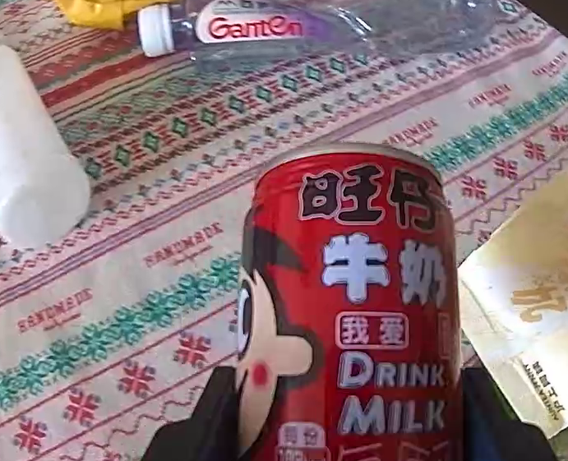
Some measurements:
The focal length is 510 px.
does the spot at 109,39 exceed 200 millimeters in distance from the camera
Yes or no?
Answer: Yes
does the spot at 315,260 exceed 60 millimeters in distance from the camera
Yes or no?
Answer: Yes
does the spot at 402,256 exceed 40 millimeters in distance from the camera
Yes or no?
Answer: Yes
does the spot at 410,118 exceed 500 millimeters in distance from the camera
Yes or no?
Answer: No
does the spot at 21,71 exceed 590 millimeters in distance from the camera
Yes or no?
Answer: No
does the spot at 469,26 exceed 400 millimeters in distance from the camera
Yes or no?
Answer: No
